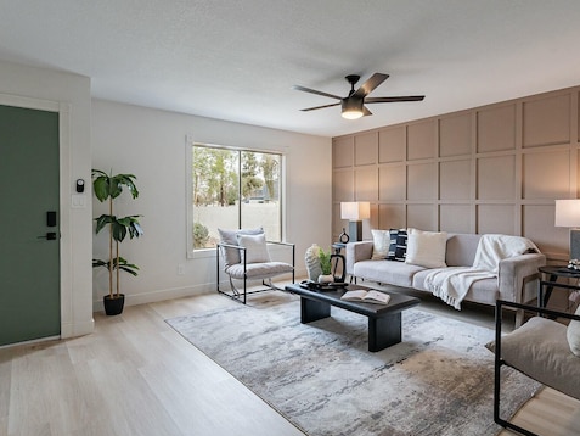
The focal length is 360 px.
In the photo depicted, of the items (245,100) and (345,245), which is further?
(345,245)

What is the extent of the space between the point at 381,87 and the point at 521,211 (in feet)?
7.18

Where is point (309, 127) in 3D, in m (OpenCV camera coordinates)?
(0.30, -1.41, 5.56)

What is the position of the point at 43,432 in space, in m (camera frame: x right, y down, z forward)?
(-1.34, 1.16, 1.98)

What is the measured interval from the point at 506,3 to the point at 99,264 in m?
4.28

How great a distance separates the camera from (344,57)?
2955mm

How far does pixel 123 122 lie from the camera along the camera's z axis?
4329mm

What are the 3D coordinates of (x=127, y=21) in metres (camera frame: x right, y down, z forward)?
(-1.09, -1.31, 2.39)

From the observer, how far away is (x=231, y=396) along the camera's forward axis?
7.73ft

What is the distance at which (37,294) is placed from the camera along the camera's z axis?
3.22 meters

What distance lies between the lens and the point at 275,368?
2.72 m

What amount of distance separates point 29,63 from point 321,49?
250 cm

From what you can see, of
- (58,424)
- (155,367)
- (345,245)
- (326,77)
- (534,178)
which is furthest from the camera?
(345,245)

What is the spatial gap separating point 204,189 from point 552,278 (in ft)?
14.1

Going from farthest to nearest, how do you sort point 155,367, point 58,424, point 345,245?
point 345,245
point 155,367
point 58,424

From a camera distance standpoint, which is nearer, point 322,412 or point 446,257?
point 322,412

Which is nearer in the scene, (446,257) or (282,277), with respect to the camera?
(446,257)

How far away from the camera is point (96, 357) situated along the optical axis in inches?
115

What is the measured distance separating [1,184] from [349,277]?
13.3ft

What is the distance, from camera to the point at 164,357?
2942 millimetres

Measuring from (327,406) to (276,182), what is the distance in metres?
4.12

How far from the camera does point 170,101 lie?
422 cm

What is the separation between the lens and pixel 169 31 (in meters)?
2.53
